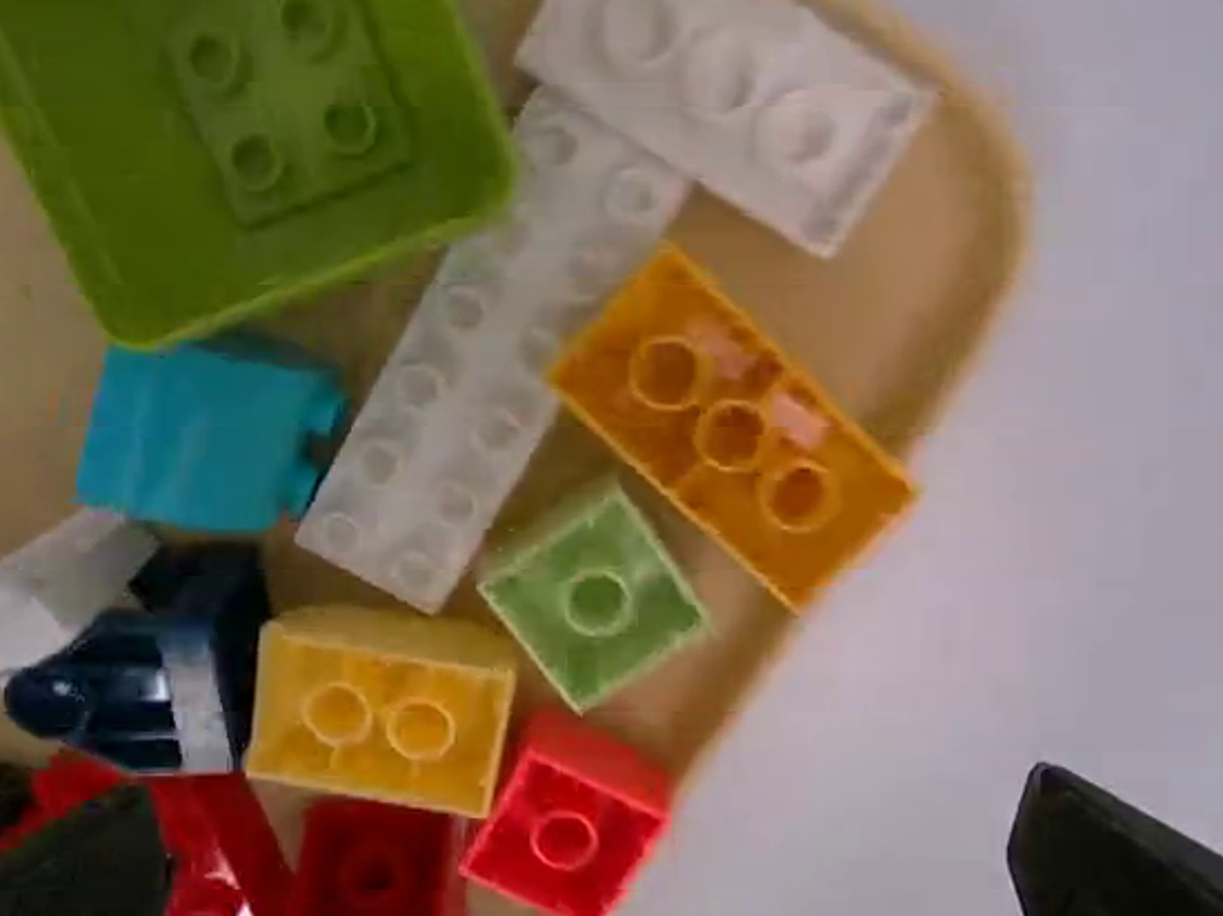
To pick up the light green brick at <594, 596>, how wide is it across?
0.033 metres
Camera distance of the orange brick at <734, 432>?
0.155 metres
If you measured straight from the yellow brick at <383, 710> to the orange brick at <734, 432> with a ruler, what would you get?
0.084 metres
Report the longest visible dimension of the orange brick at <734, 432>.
0.064 metres
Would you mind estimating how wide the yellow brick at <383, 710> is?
0.048 metres
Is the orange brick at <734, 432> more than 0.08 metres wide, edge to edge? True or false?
false
